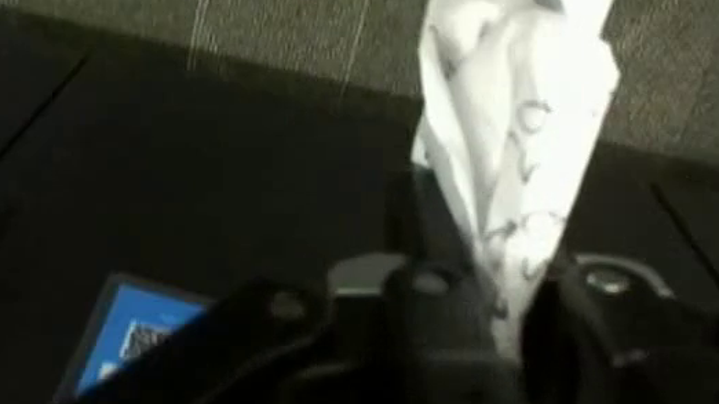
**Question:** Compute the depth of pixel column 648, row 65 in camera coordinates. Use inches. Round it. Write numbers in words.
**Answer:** thirty-five inches

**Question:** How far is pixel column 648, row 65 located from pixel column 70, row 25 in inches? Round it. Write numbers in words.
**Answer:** twenty inches

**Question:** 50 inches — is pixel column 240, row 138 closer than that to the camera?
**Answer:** yes

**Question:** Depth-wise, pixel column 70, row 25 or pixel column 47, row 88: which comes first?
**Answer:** pixel column 47, row 88

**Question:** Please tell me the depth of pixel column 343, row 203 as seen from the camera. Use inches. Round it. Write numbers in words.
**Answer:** twenty-six inches

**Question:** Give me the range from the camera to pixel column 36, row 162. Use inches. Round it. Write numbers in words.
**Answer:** twenty-three inches

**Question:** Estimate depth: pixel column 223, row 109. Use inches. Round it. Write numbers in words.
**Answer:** thirty inches

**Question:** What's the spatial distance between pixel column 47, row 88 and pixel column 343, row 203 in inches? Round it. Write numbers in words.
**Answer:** nine inches

